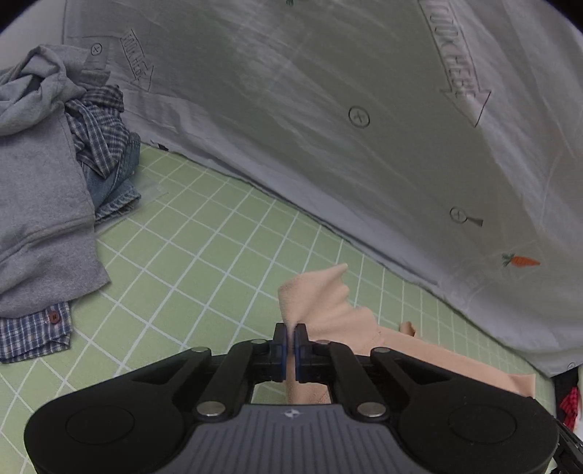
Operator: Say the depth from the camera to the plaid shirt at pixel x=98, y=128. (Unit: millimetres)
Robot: 233 mm
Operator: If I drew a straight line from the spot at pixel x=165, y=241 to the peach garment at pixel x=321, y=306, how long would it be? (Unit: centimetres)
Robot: 20.3 cm
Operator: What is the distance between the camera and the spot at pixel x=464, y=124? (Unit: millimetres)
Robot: 225 mm
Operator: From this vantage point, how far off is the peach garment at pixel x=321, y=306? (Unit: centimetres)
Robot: 16.7 cm
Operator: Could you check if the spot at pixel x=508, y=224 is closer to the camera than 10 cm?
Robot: No
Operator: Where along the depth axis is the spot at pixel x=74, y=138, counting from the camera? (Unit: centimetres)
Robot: 21.8 cm
